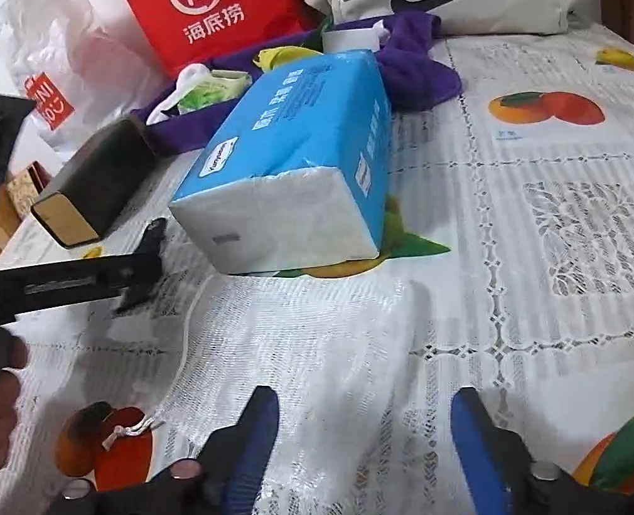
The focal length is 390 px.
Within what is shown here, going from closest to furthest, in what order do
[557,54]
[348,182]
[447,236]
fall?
[348,182] → [447,236] → [557,54]

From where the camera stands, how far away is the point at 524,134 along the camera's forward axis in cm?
20.9

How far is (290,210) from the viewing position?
165 millimetres

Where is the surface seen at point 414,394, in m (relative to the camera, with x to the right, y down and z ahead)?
(0.033, 0.048, 0.125)

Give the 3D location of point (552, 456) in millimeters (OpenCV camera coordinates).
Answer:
(72, 61, 91)

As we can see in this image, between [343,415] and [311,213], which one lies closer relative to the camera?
[343,415]

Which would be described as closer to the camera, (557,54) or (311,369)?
(311,369)

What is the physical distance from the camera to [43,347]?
0.777 ft

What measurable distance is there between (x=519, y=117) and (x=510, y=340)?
172 millimetres

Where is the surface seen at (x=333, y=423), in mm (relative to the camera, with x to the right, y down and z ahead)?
(5, 59, 128)

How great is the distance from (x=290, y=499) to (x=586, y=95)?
319 mm

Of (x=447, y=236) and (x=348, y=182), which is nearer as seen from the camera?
(x=348, y=182)

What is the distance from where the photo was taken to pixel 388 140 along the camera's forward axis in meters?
0.231

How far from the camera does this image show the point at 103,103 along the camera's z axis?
0.497 m

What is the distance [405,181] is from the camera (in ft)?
0.693

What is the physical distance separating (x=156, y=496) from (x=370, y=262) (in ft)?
0.446

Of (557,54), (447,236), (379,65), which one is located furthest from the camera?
(557,54)

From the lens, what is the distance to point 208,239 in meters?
0.187

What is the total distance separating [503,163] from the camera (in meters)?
0.196

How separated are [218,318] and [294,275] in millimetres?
44

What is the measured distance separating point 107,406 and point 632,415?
23.5 centimetres

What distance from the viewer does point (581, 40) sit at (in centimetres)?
31.2

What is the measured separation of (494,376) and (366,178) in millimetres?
102
